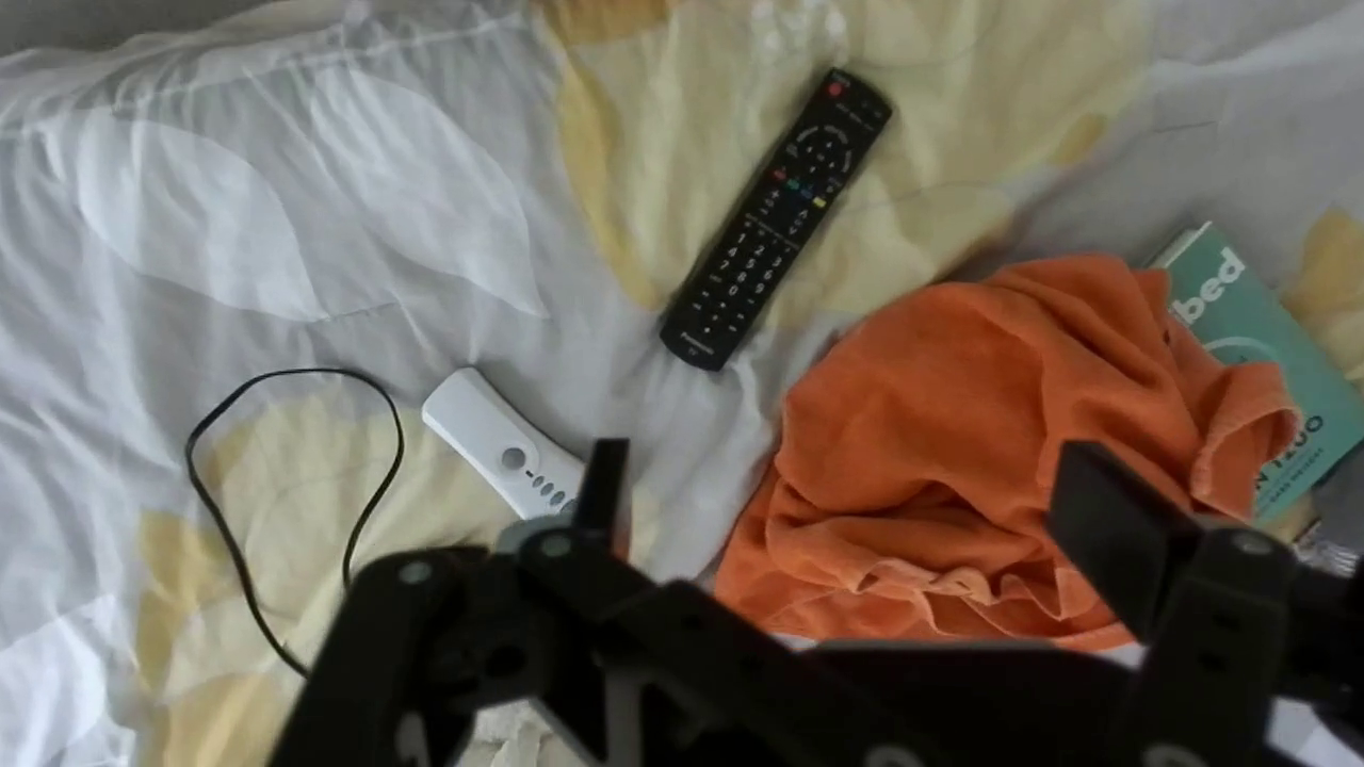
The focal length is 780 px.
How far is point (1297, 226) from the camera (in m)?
0.574
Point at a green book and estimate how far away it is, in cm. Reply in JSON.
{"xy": [1223, 305], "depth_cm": 56.4}
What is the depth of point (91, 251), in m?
0.482
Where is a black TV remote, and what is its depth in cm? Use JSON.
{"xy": [797, 184], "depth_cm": 50.8}
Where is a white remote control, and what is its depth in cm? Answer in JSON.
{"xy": [528, 467], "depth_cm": 52.4}
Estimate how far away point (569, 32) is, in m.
0.481
